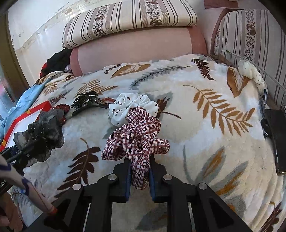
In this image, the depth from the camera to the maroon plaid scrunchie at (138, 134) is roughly 120 millimeters.
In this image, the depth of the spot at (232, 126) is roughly 166 millimeters.
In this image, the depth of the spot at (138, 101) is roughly 219 millimeters.
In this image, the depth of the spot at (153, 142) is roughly 115 millimeters.
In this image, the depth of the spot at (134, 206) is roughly 104 millimeters.
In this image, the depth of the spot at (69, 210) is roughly 35 millimeters.
